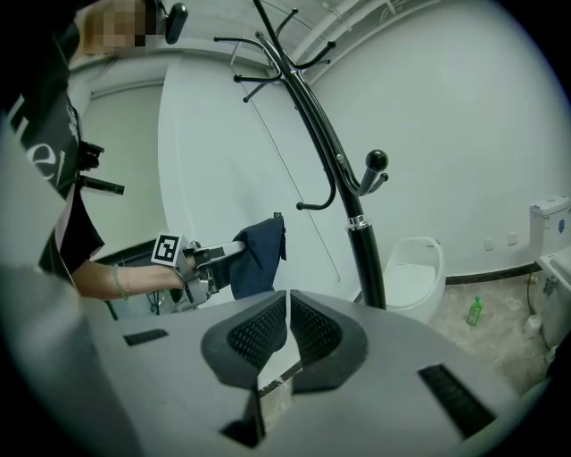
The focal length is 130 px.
1. how far apart the point at (336,167) and the point at (227,111)
Give it in cm. Round it. Number only.
101
2. Please report the distance between the lens and the point at (308,225). Give it in cm. Round it. Number only.
97
3. Which one is more distant from the lens: the point at (359,126) or the point at (209,109)?
point at (359,126)
4. distance camera the point at (227,111)
Give it in cm. Round it. Number only.
74
5. In this picture, how far from the camera is the point at (184,190)? Give it in cm. Round it. Number only.
56
